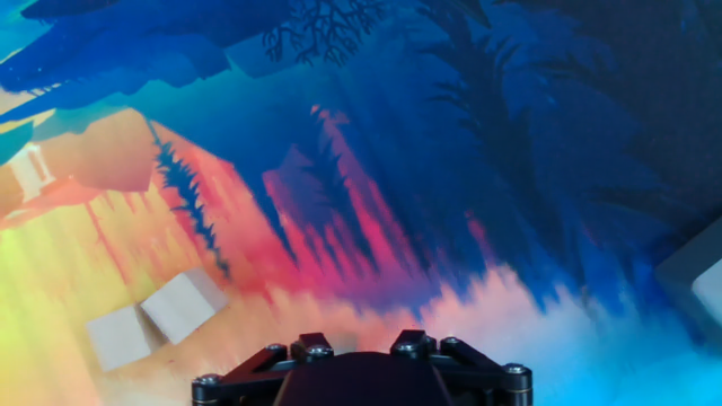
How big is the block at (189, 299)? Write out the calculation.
Physical size ≈ 3.9 cm
Endpoints: (157, 325), (212, 282)
Size in pixels = √((212 − 157)² + (325 − 282)²) = 70 px
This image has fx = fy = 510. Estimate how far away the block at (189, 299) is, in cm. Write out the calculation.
Depth = focal length × physical size / size in pixels = 510 × 3.9 / 70 = 28.4 cm
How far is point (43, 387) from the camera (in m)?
0.322
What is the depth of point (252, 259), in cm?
32.0
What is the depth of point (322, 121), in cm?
31.7
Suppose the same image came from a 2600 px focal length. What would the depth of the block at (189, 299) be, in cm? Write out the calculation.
Depth = focal length × physical size / size in pixels = 2600 × 3.9 / 70 = 144.9 cm
